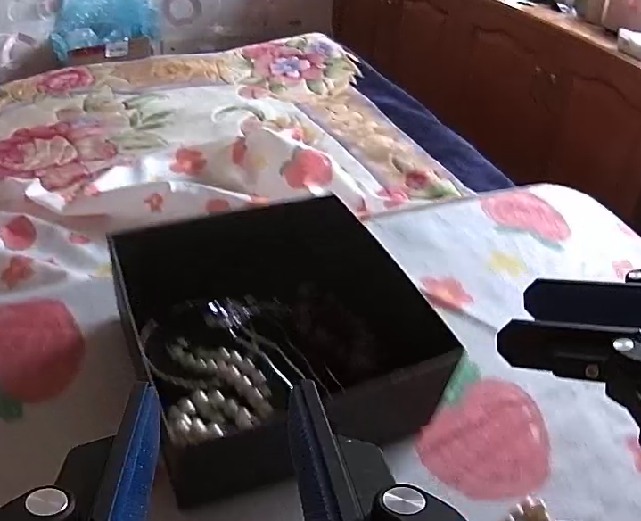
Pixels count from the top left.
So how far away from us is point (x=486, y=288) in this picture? I'd say 34.6 centimetres.
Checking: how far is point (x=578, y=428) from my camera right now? 26.5 centimetres from the camera.
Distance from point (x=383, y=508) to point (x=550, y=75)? roughly 154.2 centimetres
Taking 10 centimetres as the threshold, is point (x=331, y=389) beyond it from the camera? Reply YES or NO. YES.
